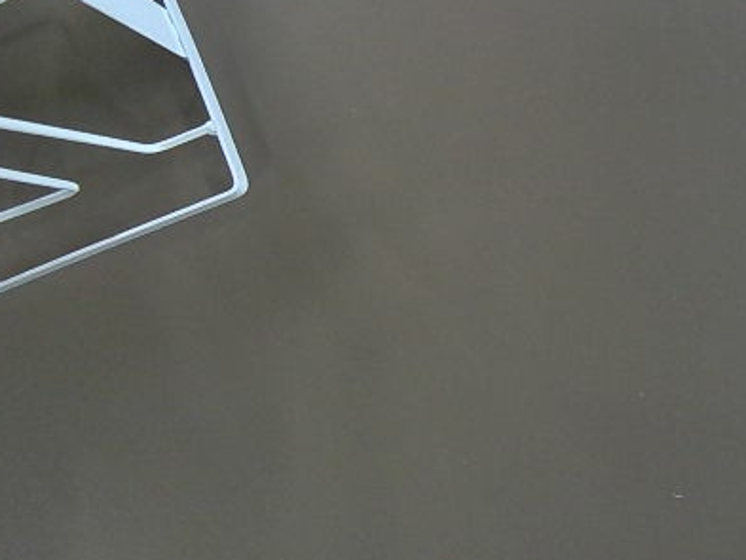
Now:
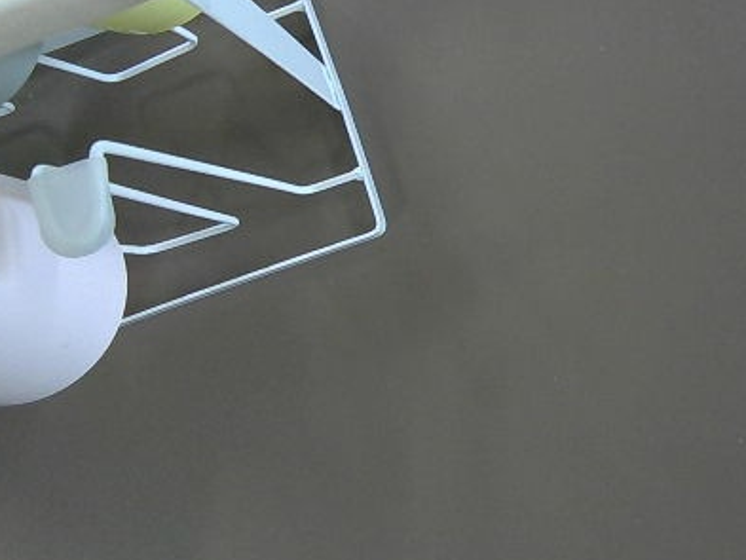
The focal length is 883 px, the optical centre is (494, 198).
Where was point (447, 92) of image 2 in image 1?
[307, 33]
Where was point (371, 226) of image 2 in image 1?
[229, 185]
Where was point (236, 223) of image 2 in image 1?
[75, 188]
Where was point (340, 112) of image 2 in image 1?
[187, 60]
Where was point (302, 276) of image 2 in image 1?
[157, 244]
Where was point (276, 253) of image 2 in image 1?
[125, 220]
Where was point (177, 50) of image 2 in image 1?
out of view
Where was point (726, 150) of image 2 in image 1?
[614, 84]
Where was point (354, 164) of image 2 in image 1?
[205, 117]
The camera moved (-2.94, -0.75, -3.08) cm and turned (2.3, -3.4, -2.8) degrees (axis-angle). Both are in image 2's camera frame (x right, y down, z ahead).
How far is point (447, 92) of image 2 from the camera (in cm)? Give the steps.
Match in image 1: (307, 33)
Lens distortion: small
Without the rotation = (307, 33) rotated by (-2.3, 3.4, 2.8) degrees = (369, 63)
Disparity in x = 369 - 447 = -78 px
Pixels from centre = 369 - 494 = -125 px
Depth = (focal length · move right - pixels from centre · move ahead) / disparity = (883 · (-2.94) - (-125) · (-3.08)) / (-78) = (-2596.02 - 385) / (-78) = -2981.02 / (-78) = 38.2 cm
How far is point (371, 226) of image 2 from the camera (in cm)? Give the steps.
Match in image 1: (229, 185)
Lens distortion: small
Without the rotation = (229, 185) rotated by (-2.3, 3.4, 2.8) degrees = (285, 209)
Disparity in x = 285 - 371 = -86 px
Pixels from centre = 285 - 494 = -209 px
Depth = (focal length · move right - pixels from centre · move ahead) / disparity = (883 · (-2.94) - (-209) · (-3.08)) / (-86) = (-2596.02 - 643.72) / (-86) = -3239.74 / (-86) = 37.7 cm
